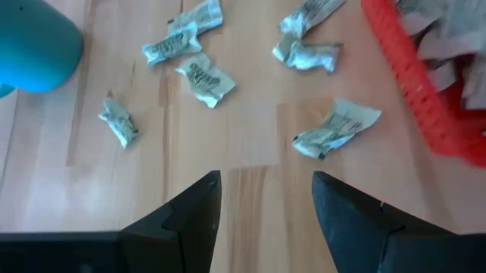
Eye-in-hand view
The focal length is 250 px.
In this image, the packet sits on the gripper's right.
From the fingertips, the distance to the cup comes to 27.5 cm.
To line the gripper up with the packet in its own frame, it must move 0.5 cm up.
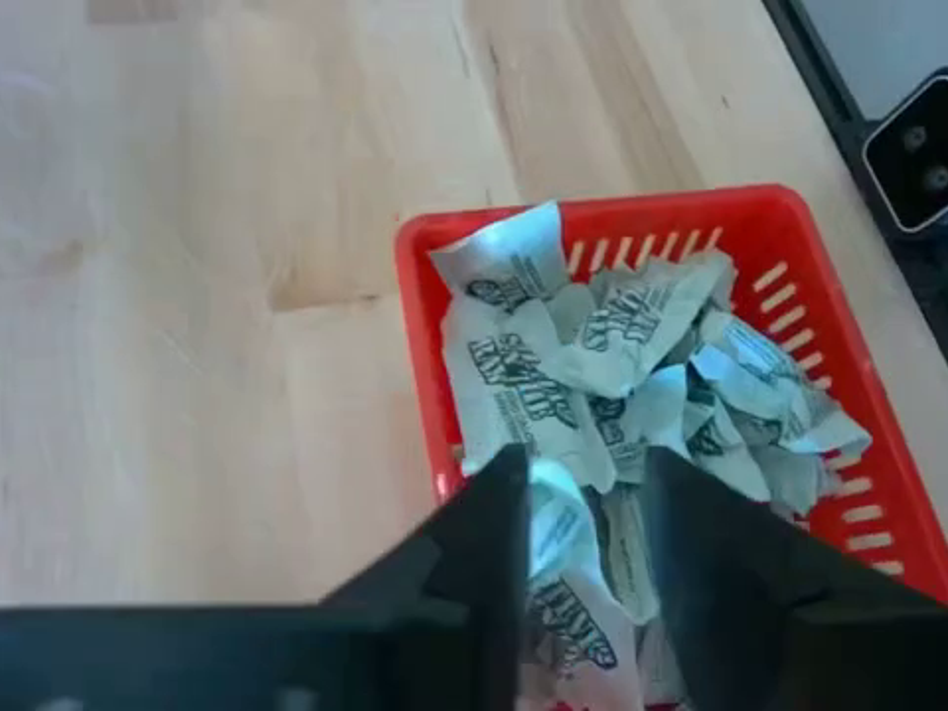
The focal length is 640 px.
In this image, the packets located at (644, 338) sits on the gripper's right.
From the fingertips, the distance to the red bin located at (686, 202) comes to 9.3 cm.
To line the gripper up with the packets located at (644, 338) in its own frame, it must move 0.7 cm up.
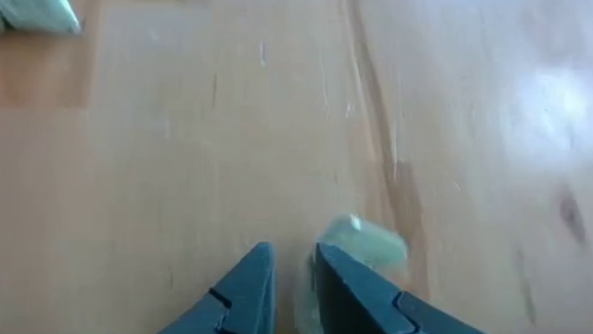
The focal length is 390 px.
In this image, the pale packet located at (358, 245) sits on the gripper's right.
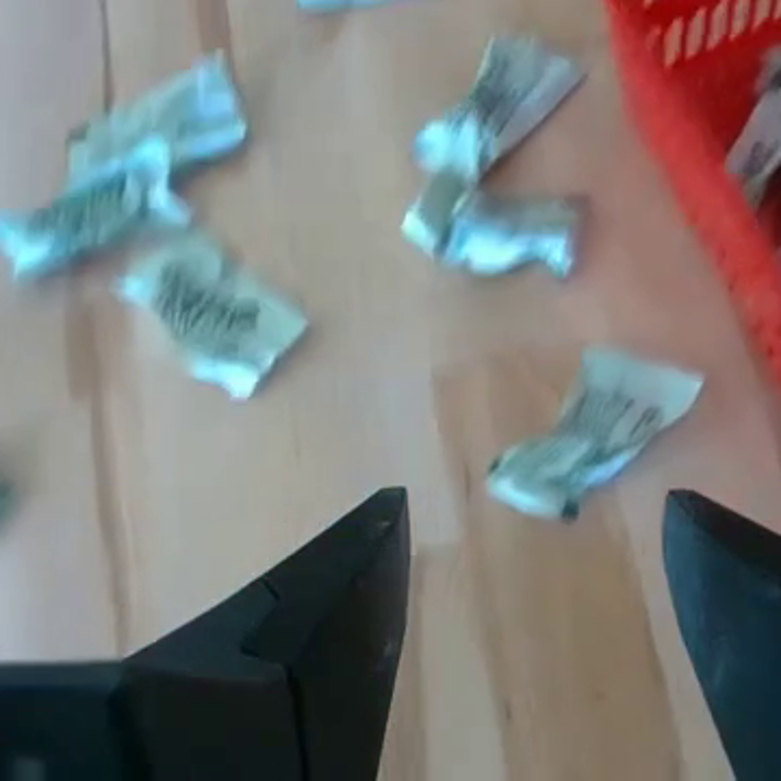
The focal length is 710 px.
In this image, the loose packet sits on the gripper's right.
